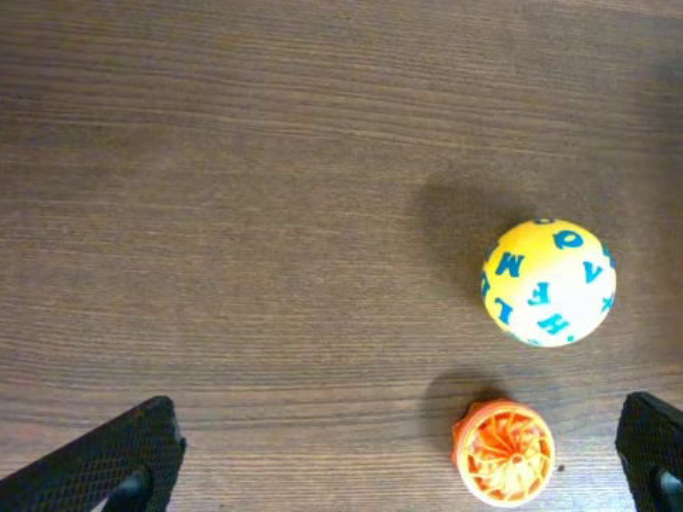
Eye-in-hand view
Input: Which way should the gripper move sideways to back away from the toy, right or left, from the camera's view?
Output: left
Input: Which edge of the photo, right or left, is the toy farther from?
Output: left
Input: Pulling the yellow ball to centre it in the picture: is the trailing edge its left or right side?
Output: right
